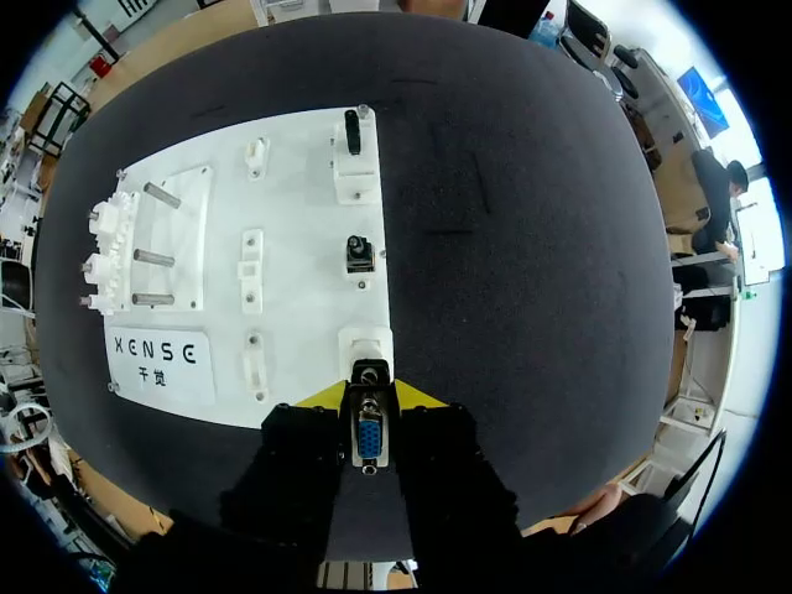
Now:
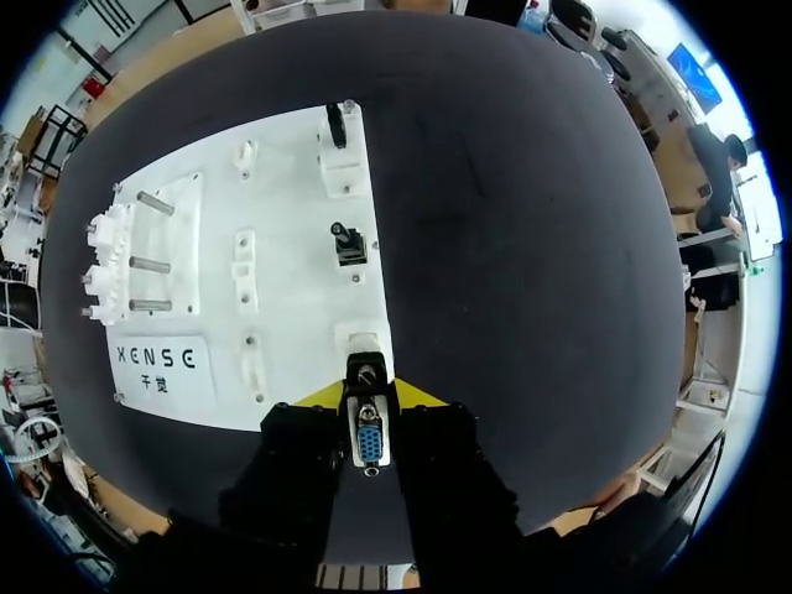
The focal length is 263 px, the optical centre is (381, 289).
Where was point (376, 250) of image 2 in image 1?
[383, 259]
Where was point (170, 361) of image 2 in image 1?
[169, 355]
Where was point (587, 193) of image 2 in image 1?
[588, 213]
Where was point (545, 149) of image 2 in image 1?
[551, 167]
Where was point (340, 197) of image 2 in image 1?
[350, 203]
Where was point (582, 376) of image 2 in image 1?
[571, 389]
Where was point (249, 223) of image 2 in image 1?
[257, 222]
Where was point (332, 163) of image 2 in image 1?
[345, 170]
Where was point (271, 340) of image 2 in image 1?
[275, 341]
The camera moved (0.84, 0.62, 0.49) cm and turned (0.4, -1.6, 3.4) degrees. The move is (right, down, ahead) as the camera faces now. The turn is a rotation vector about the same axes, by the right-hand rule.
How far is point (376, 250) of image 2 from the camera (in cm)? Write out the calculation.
Match in image 1: (383, 259)
Lens distortion: small
With the camera's turn undone = (383, 259) rotated by (-0.4, 1.6, -3.4) degrees = (389, 261)
Disparity in x = 389 - 376 = 13 px
Pixels from centre = 389 - 381 = 8 px
Depth = (focal length * move right - pixels from centre * move ahead) / disparity = (263 * 0.84 - 8 * 0.49) / 13 = (220.92 - 3.92) / 13 = 217 / 13 = 16.7 cm
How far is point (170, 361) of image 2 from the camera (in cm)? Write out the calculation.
Match in image 1: (169, 355)
Lens distortion: too large to triangulate
Depth ~ 15.8 cm
